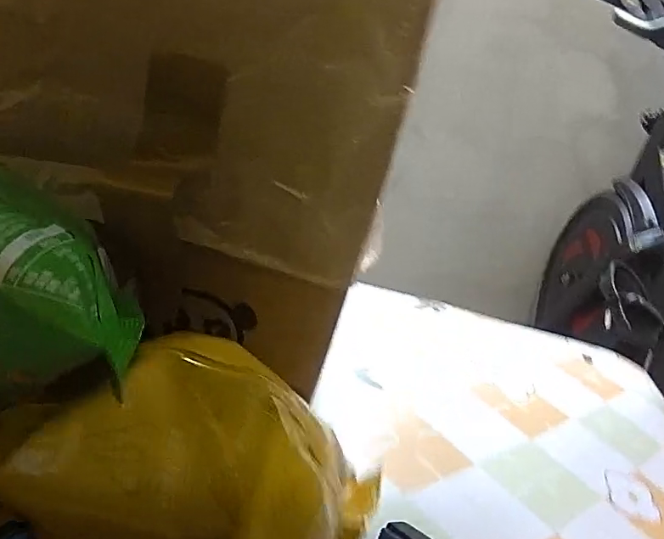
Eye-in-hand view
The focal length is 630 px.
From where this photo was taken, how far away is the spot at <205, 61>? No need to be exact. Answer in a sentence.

From the lens, the spot at <205, 61> is about 205 millimetres away.

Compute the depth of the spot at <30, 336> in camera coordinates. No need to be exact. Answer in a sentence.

Looking through the camera, the spot at <30, 336> is about 120 millimetres away.

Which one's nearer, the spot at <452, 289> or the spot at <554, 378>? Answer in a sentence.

From the camera's viewpoint, the closer of the spot at <452, 289> and the spot at <554, 378> is the spot at <554, 378>.

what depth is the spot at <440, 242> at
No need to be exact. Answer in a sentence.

From the lens, the spot at <440, 242> is about 1714 millimetres away.

